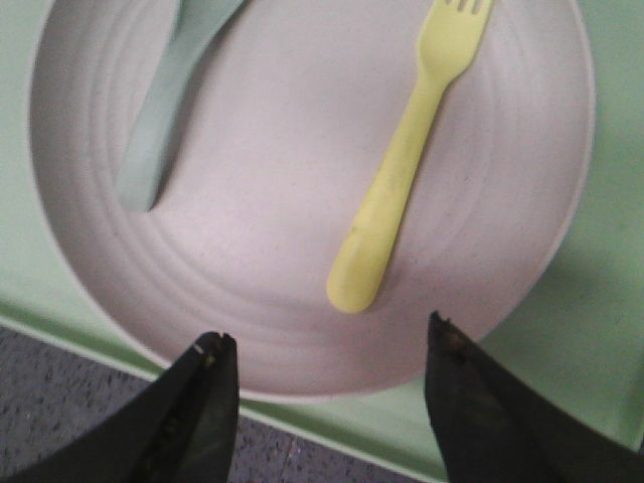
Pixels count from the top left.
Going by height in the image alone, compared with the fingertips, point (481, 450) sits lower.
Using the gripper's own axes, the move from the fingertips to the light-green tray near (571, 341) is 10.8 cm right, 5.3 cm down and 9.3 cm forward.
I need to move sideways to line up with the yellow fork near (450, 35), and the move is 5.4 cm right.
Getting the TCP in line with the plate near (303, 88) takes 1.1 cm left and 5.2 cm up.
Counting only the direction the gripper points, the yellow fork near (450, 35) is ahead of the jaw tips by 13.7 cm.
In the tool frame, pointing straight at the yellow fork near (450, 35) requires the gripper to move up.
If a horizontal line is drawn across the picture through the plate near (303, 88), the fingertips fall below it.
